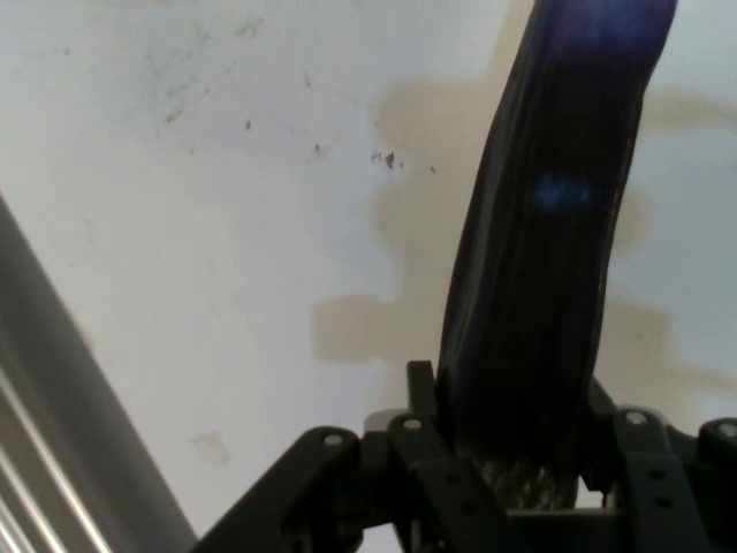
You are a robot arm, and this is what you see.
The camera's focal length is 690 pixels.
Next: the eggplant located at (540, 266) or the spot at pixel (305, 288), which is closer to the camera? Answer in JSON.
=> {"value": "eggplant located at (540, 266)"}
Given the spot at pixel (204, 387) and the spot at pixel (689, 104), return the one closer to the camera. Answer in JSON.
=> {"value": "spot at pixel (689, 104)"}
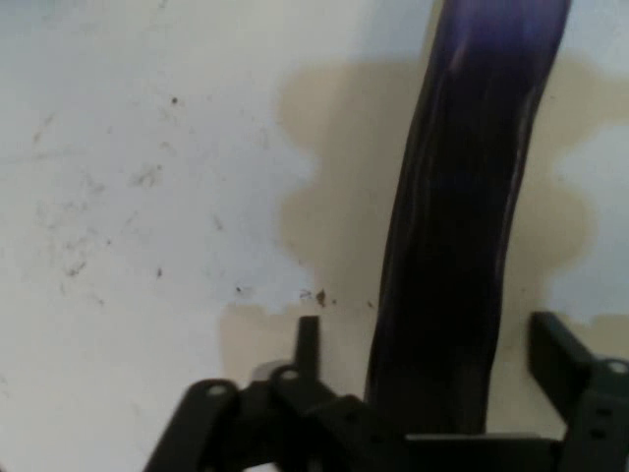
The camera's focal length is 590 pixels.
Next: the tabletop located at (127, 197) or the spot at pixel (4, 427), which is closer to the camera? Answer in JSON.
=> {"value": "tabletop located at (127, 197)"}
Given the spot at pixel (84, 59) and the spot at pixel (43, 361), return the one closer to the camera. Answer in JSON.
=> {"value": "spot at pixel (84, 59)"}
